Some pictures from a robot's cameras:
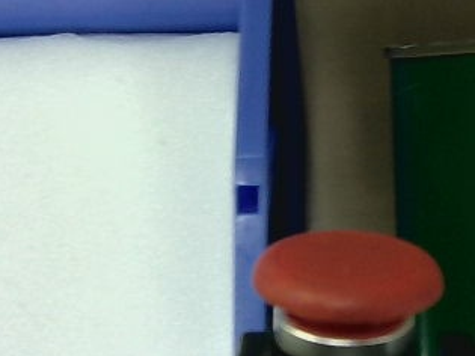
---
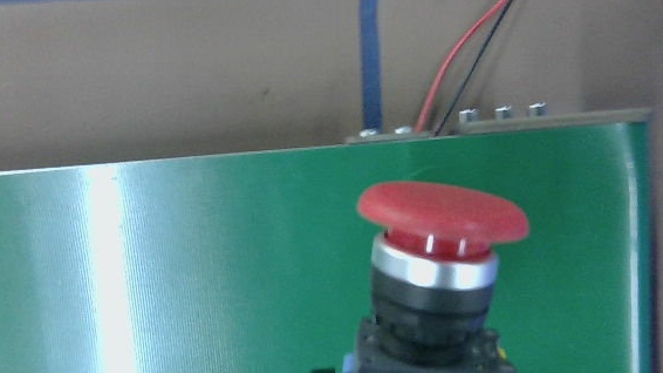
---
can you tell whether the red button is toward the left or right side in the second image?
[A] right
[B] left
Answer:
[A]
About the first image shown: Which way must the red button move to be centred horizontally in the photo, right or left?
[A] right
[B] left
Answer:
[B]
